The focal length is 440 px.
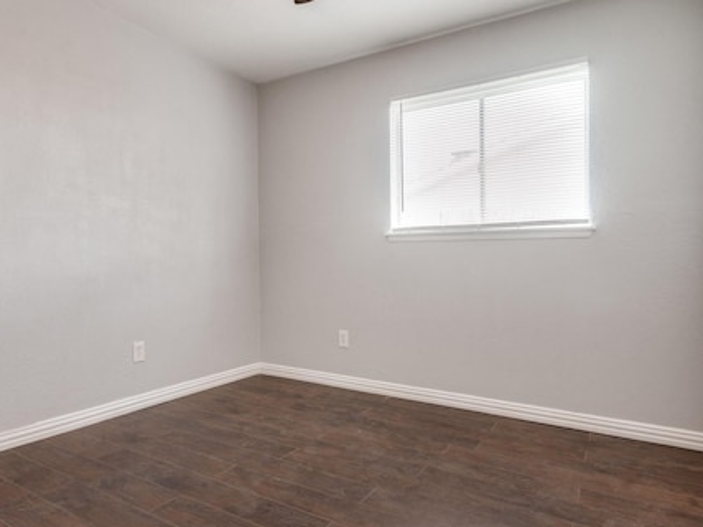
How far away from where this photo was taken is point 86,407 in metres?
2.55

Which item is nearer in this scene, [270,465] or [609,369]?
[270,465]

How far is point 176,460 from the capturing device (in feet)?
6.80

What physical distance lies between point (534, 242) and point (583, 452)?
3.78 feet

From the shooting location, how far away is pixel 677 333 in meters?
2.27

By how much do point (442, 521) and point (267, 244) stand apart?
2.64 m

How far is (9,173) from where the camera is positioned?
2250mm

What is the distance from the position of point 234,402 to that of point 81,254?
1326mm

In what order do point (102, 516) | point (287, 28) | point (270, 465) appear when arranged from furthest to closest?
point (287, 28) → point (270, 465) → point (102, 516)

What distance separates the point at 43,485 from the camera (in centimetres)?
182

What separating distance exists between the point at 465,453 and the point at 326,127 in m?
2.47

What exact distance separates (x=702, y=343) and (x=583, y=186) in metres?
0.99

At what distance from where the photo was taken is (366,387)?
321 centimetres

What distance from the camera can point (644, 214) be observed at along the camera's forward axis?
92.3 inches

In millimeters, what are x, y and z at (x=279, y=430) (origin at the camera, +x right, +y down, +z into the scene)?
(-409, 938, 2447)

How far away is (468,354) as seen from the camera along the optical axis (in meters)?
2.84

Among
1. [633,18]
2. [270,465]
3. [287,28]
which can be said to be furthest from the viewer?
[287,28]

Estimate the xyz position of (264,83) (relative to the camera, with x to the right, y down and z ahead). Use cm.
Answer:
(-74, -152, 374)

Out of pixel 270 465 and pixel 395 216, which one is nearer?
pixel 270 465

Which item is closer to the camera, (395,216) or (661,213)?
(661,213)

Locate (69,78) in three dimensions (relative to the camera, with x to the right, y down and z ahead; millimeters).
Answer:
(-1614, -1058, 2511)

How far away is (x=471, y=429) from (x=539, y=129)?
180 centimetres

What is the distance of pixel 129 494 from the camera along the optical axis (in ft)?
5.74
